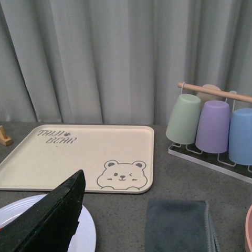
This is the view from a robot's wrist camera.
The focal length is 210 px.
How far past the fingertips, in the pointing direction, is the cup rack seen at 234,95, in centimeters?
It's 38.6 cm.
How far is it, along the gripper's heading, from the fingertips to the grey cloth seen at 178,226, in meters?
Roughly 0.162 m ahead of the tips.
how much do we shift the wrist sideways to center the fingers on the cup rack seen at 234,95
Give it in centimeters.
19.0 cm right or so.
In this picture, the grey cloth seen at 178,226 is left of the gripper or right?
Right for the grey cloth seen at 178,226.
